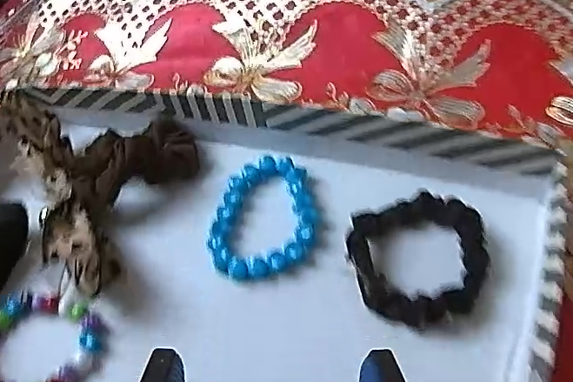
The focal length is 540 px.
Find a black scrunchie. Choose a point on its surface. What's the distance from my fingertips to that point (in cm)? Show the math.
Where the fingertips would meet: pixel (267, 378), depth ≈ 12.9 cm
Black scrunchie: pixel (420, 310), depth ≈ 20.8 cm
Ahead = object depth − fingertip depth = 20.8 − 12.9 = 7.9 cm
Right of the fingertips ≈ 6.2 cm
Down from the fingertips ≈ -0.4 cm
Distance = √(ahead² + right² + down²) = √(7.9² + 6.2² + (-0.4)²) = 10.1 cm
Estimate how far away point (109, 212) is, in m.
0.289
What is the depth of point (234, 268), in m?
0.244
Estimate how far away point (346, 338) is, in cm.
21.9
